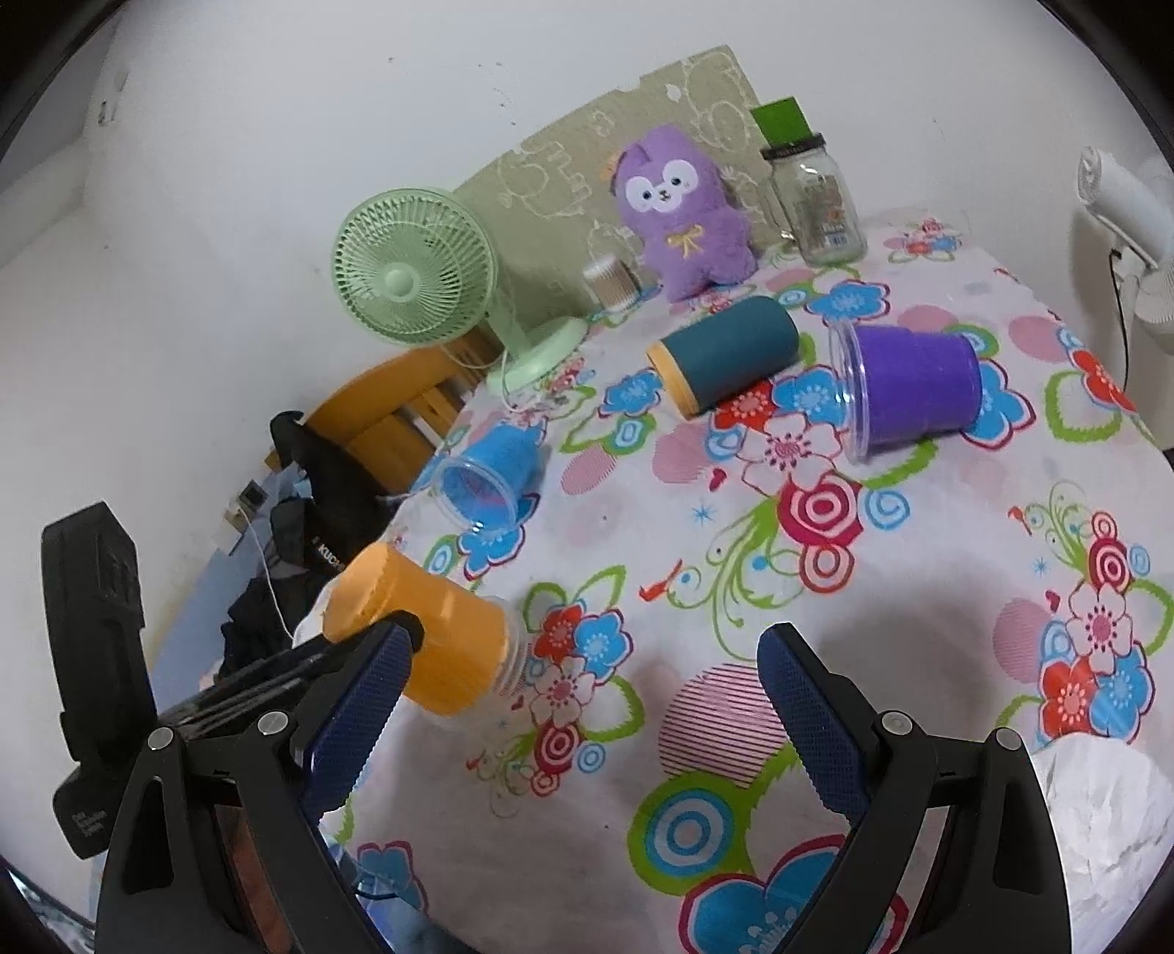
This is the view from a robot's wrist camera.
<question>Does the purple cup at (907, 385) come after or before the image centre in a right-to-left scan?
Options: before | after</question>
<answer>before</answer>
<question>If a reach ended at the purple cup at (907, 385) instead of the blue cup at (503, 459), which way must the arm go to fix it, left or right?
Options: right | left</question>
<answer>left</answer>
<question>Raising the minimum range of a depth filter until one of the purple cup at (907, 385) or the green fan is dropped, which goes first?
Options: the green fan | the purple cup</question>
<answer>the purple cup</answer>
